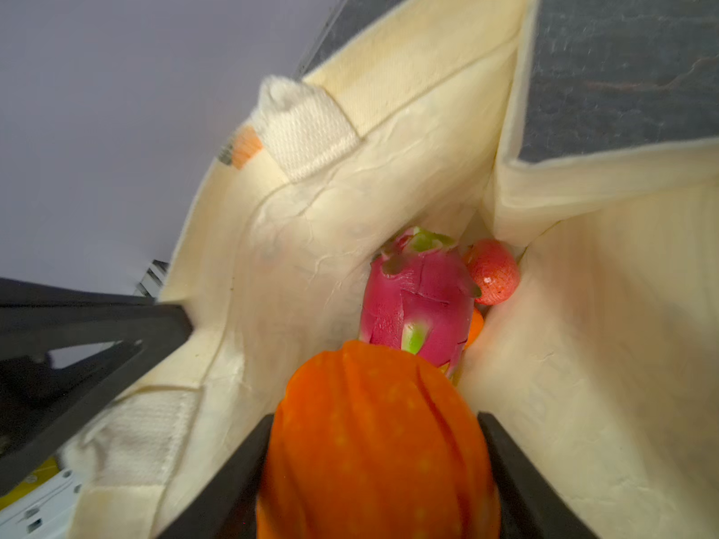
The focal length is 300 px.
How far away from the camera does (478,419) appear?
0.079 m

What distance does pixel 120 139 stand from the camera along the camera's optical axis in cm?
42.6

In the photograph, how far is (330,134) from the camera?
12.5 cm

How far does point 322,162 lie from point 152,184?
1.543 feet

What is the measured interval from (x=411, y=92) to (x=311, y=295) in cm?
13.5

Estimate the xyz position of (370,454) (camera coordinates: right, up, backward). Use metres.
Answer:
(0.003, -0.036, -0.065)

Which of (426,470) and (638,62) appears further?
(638,62)

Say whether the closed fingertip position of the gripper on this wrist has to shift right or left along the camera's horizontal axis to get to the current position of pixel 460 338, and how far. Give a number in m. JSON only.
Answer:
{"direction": "right", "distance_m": 0.074}

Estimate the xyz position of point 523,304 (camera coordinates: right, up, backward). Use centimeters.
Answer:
(16.1, -3.2, -28.9)

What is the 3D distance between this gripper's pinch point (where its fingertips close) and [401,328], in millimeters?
124

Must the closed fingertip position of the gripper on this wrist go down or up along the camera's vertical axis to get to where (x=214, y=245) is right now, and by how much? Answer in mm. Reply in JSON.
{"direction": "up", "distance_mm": 58}

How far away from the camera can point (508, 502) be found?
62mm

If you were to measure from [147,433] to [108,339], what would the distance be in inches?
1.82

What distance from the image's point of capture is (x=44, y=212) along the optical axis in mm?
409

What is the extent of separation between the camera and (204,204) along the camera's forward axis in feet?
0.444

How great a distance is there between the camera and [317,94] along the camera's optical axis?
0.115m

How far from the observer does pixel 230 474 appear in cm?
6.7

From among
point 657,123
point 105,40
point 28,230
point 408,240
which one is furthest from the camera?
point 28,230

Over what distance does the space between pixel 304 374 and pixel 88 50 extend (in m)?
0.486

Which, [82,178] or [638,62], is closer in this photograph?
[638,62]

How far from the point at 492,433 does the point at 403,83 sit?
0.111 meters

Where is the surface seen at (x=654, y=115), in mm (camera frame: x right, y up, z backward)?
(319, 156, -304)

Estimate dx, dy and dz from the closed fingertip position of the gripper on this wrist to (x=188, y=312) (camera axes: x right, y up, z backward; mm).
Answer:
(-80, 30, -44)

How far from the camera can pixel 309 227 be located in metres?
0.170

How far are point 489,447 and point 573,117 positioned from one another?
399 mm

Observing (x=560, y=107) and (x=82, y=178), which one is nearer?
(x=560, y=107)

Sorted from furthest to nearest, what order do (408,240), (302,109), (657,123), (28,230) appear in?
(28,230), (657,123), (408,240), (302,109)
